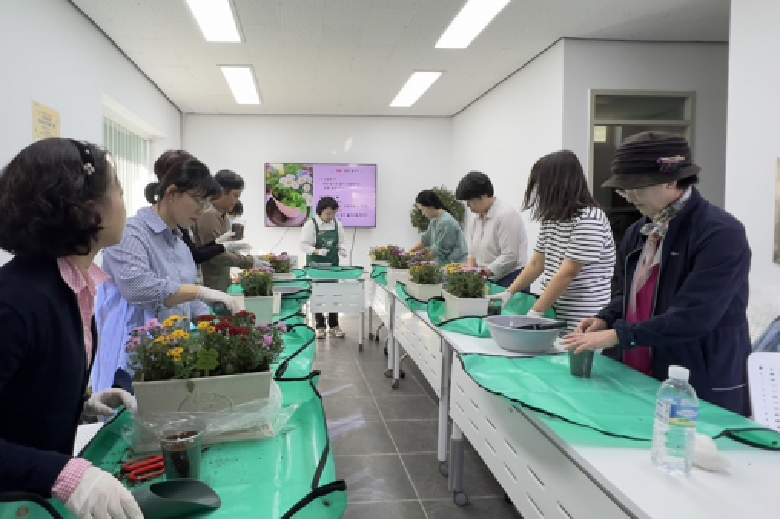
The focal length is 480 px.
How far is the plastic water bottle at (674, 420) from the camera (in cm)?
99.3
